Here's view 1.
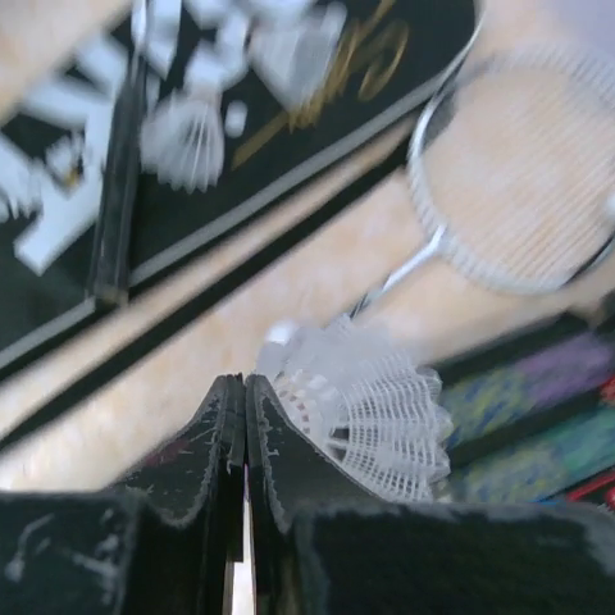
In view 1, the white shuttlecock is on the left.
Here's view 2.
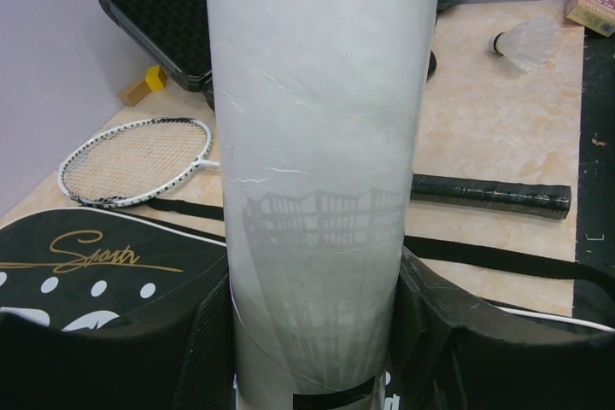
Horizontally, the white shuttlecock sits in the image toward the right.
